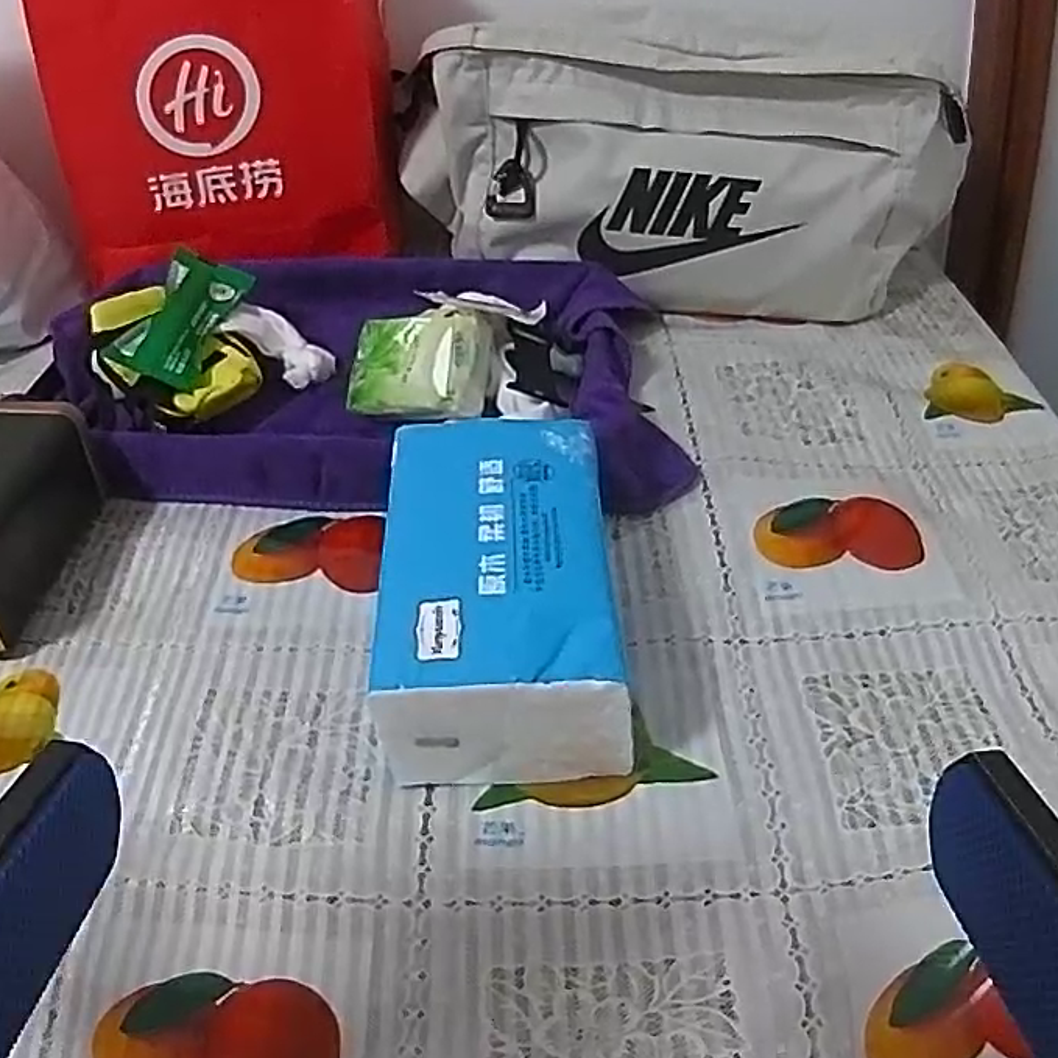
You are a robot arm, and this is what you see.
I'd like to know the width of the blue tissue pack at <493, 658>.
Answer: 84 mm
